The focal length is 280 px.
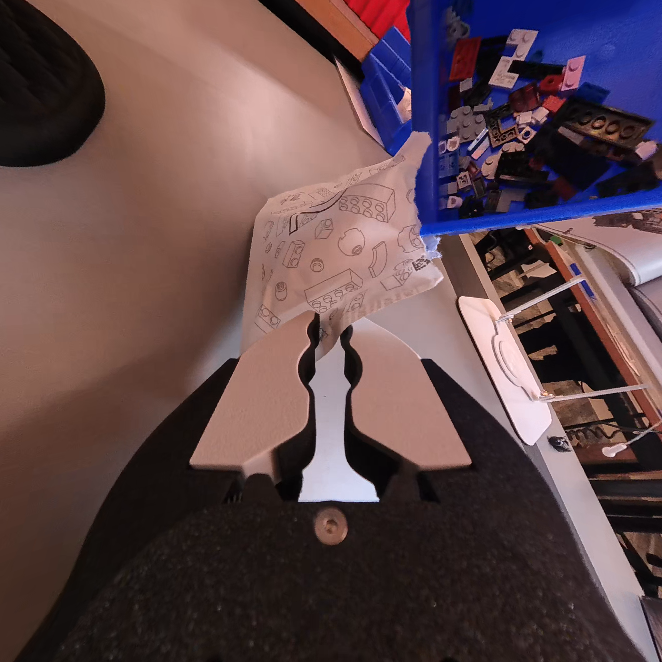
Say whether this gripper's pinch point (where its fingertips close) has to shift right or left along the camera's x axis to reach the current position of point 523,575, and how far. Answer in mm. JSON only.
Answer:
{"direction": "right", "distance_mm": 31}

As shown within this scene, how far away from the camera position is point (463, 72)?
196 millimetres

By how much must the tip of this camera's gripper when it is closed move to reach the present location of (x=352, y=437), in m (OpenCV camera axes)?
(0.006, 0.035, -0.073)

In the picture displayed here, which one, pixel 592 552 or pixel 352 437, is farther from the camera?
pixel 592 552

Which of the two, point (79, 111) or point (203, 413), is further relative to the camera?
point (79, 111)

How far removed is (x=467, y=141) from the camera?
0.660ft

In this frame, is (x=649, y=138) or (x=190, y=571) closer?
(x=190, y=571)

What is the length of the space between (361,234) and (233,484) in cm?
10.3

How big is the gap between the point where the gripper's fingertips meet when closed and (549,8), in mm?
237

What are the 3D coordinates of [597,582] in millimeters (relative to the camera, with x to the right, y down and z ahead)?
(323, 304, 336)

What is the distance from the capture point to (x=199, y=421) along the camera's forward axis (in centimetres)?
7.3

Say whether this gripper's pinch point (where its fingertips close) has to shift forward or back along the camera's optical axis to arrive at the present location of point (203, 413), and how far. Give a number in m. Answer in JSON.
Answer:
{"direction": "back", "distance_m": 0.069}

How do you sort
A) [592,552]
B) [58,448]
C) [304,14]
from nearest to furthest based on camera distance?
[58,448] → [592,552] → [304,14]

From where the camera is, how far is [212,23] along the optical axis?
0.321 metres

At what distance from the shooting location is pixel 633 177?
0.164 m

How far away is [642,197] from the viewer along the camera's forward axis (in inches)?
5.44

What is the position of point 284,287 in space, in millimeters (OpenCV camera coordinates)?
(-23, -22, 141)

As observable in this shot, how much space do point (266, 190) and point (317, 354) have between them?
0.198m

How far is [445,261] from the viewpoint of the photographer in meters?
0.468

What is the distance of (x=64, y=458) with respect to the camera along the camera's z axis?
0.369ft

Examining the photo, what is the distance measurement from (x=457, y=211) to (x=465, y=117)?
66 mm

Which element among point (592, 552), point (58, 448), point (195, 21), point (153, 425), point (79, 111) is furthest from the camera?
point (592, 552)

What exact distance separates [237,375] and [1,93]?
0.636 feet

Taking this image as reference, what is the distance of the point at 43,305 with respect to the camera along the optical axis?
0.128 metres

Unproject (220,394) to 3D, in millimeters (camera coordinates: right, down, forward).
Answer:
(-33, 19, 82)

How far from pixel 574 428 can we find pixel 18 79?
3.161 metres

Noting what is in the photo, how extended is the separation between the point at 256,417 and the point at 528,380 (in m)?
0.521
